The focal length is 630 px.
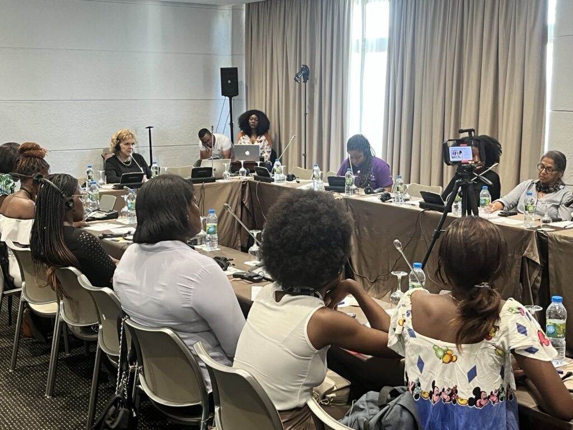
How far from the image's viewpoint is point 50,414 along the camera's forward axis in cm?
298

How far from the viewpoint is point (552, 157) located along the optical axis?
13.6 ft

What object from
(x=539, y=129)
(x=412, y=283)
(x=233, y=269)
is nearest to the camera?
(x=412, y=283)

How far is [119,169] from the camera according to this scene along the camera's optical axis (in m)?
6.38

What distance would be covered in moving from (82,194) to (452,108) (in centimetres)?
367

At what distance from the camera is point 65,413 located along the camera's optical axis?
2986 millimetres

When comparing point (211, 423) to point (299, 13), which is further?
point (299, 13)

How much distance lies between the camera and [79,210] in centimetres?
305

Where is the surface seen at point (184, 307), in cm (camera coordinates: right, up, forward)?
(-34, -31, 214)

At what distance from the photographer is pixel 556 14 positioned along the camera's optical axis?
507cm

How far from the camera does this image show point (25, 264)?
10.5 ft

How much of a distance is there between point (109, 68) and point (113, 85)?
22 cm

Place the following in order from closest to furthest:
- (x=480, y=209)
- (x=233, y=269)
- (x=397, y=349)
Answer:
1. (x=397, y=349)
2. (x=233, y=269)
3. (x=480, y=209)

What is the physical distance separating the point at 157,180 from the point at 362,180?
115 inches

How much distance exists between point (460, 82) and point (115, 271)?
15.2 ft

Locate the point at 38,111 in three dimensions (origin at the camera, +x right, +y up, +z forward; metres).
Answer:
(-2.90, 1.21, 7.39)

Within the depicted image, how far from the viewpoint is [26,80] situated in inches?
286

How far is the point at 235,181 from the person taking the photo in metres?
5.57

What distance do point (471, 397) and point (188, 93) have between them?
7.43 meters

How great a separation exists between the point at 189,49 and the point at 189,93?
58cm

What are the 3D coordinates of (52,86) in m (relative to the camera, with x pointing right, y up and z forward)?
(-2.76, 1.51, 7.45)

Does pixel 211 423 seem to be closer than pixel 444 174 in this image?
Yes

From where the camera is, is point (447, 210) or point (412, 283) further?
point (447, 210)
